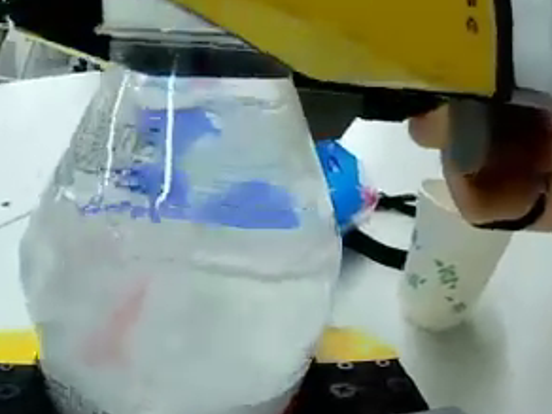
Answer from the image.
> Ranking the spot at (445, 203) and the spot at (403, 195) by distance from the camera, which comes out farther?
The spot at (403, 195)
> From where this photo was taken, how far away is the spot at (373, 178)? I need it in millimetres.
Roughly 499 mm
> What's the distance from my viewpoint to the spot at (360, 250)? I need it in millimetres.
Roughly 328 mm
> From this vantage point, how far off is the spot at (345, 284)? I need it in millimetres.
Roughly 285 mm
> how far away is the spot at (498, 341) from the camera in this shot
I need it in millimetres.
Roughly 238 mm
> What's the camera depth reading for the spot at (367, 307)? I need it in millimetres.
Roughly 264 mm
